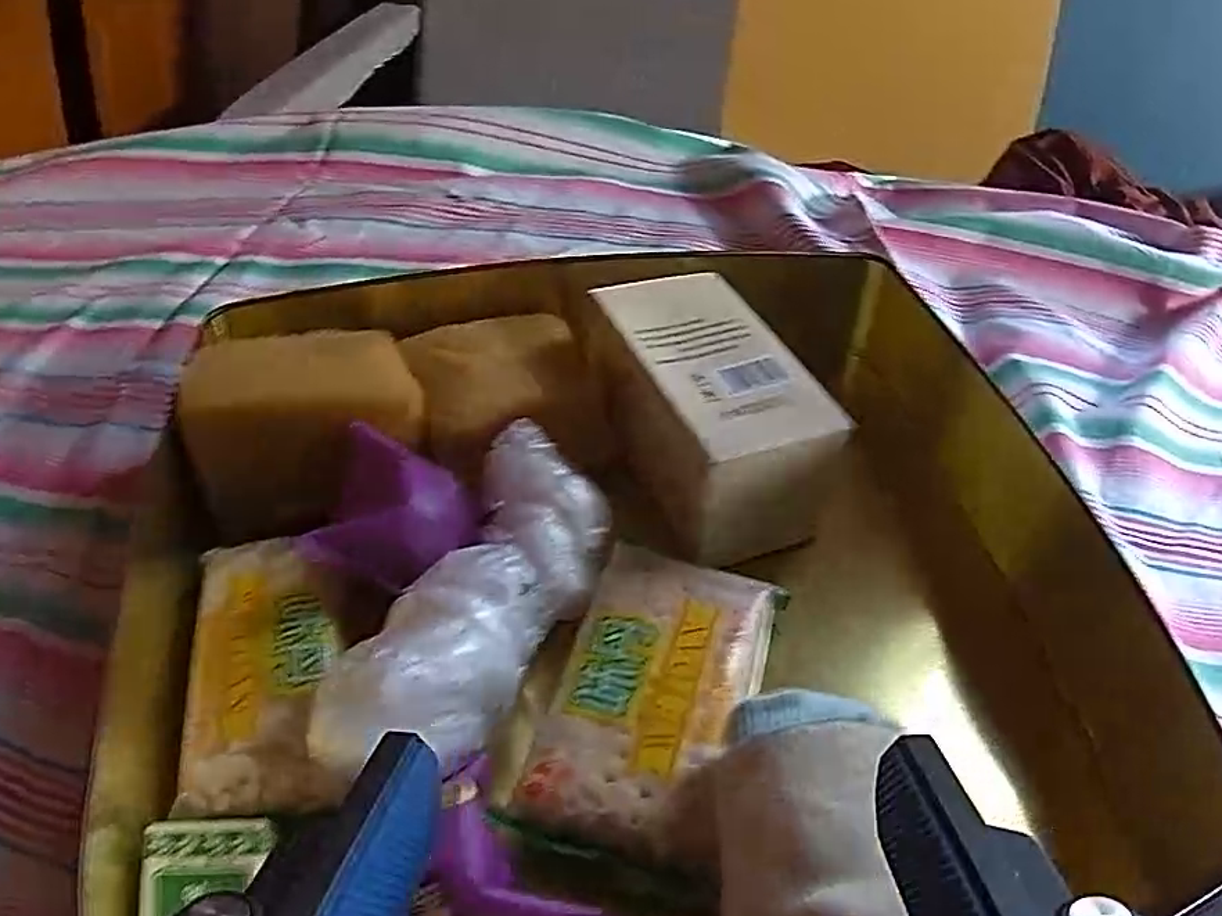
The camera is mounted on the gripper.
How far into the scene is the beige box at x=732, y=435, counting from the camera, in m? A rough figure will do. 0.25
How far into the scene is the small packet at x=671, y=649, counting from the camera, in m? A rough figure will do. 0.22
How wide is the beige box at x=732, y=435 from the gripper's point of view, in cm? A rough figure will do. 7
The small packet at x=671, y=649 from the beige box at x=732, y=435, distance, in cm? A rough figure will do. 7
